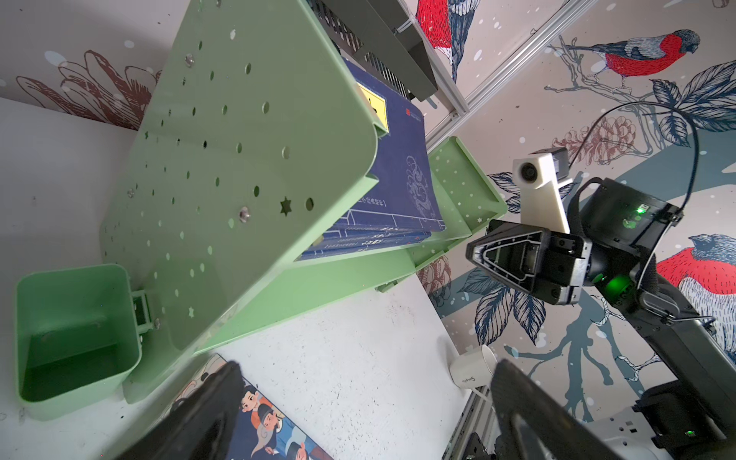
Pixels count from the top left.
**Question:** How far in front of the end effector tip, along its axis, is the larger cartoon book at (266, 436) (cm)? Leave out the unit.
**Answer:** 11

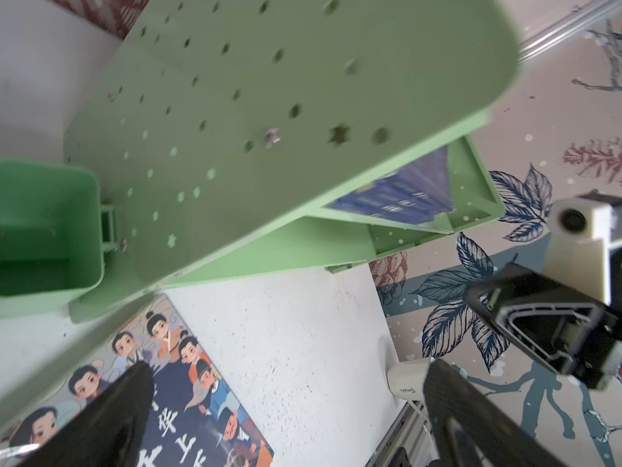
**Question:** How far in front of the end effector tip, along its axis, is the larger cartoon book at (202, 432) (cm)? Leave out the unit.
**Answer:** 11

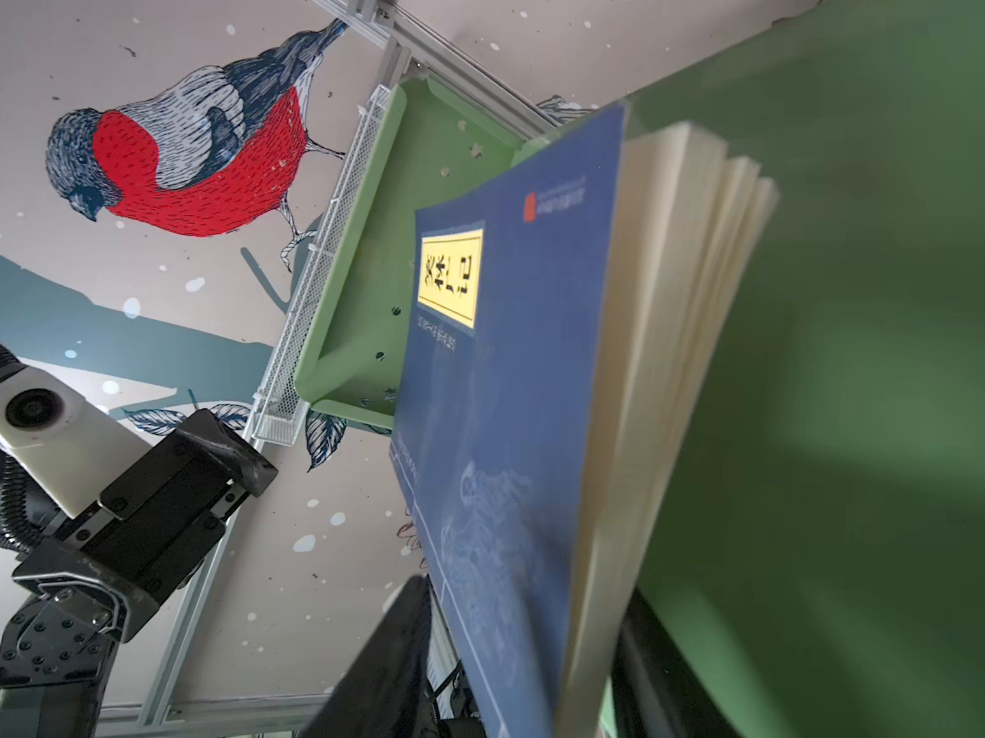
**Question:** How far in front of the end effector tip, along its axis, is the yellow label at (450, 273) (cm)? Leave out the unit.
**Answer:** 10

